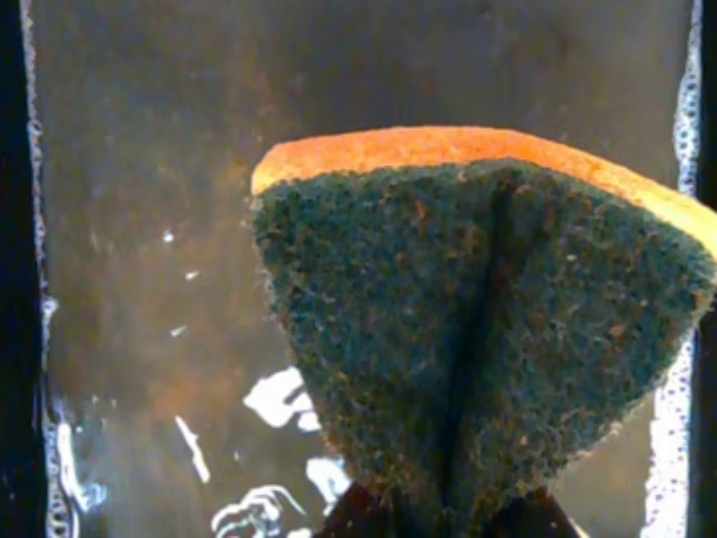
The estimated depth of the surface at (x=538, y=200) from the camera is 7 cm.
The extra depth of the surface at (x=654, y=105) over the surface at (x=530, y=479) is 9 cm.
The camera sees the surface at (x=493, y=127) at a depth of 16 cm.
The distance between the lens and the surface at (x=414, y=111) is 17 cm.
